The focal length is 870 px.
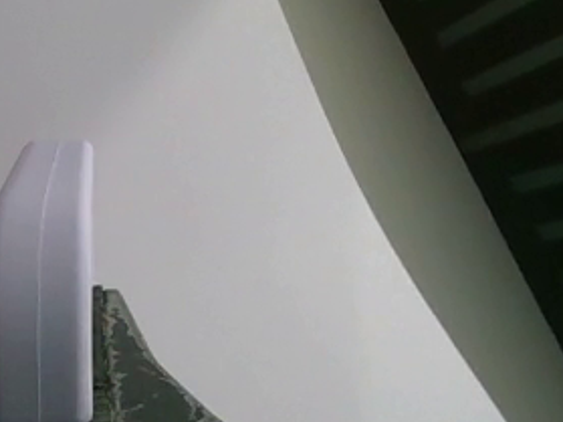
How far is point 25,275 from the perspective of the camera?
96mm

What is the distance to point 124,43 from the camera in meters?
0.93

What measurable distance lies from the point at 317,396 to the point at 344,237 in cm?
17.6

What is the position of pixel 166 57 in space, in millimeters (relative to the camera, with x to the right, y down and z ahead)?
(-129, -170, 950)

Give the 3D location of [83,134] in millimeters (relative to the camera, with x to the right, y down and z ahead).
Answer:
(-210, -81, 895)

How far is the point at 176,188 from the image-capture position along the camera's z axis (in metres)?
0.93

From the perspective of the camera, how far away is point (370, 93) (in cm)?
262.5

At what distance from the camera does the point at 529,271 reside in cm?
270.7

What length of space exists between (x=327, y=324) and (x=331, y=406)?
8.5 centimetres

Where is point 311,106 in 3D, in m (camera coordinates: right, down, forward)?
(0.030, -0.121, 1.016)

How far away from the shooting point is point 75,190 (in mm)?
107

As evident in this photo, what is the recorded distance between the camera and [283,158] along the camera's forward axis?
3.237ft

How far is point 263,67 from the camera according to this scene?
1.00m

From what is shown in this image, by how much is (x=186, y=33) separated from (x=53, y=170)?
88.1cm

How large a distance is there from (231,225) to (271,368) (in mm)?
154

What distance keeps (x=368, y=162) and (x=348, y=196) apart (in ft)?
5.16

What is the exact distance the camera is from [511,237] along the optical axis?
2710 millimetres
